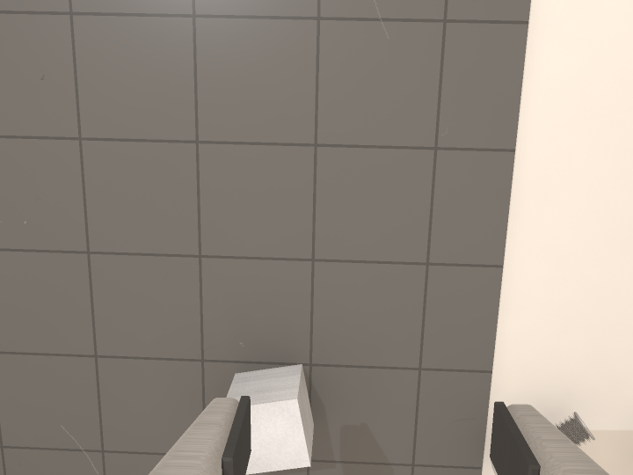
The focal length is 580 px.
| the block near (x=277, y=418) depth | 204 millimetres |
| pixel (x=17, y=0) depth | 200 millimetres |
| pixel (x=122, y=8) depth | 199 millimetres |
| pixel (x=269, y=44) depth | 200 millimetres |
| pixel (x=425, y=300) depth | 220 millimetres |
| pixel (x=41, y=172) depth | 214 millimetres |
